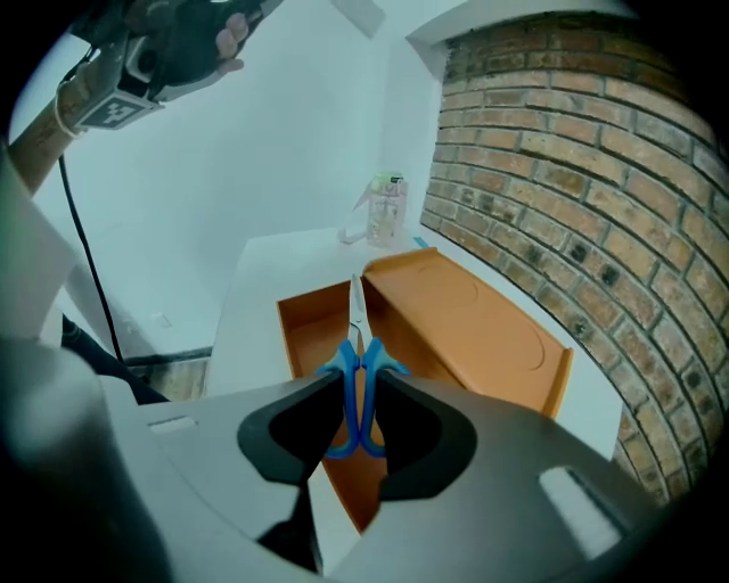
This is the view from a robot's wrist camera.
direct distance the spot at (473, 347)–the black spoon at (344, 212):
Not in frame
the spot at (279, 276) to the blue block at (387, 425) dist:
Not in frame
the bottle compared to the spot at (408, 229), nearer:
The bottle
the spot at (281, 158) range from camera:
16 inches
